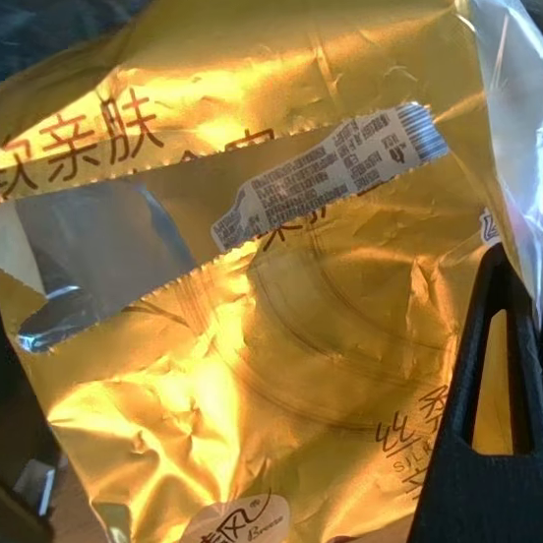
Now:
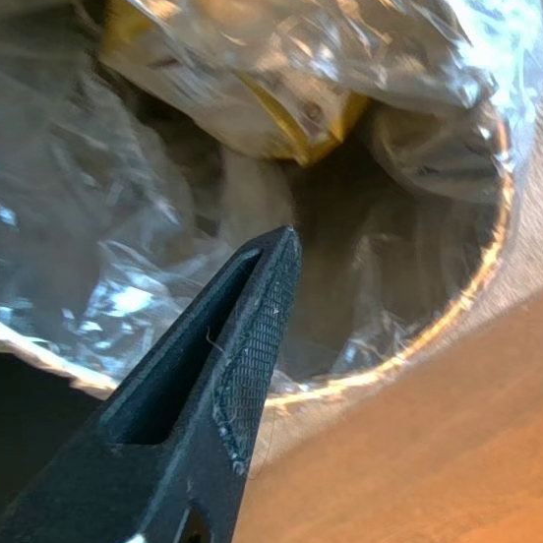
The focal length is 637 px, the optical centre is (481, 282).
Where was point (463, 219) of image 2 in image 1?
hidden
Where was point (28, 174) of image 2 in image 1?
[64, 34]
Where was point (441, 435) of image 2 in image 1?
hidden
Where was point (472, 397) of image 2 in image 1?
hidden
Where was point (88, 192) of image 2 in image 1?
hidden
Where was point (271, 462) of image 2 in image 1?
hidden
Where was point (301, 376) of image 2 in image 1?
hidden
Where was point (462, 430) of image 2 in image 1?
hidden
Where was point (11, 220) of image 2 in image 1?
hidden
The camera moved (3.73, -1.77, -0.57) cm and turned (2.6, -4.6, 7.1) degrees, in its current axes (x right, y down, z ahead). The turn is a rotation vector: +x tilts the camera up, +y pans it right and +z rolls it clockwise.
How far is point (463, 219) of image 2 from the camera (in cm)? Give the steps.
Same point in image 1: hidden, so can't triangulate
Depth by eye ≈ 23.9 cm
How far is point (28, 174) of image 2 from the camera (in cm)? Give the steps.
Same point in image 1: (64, 34)
Lens distortion: too large to triangulate
Depth by eye ≈ 24.4 cm
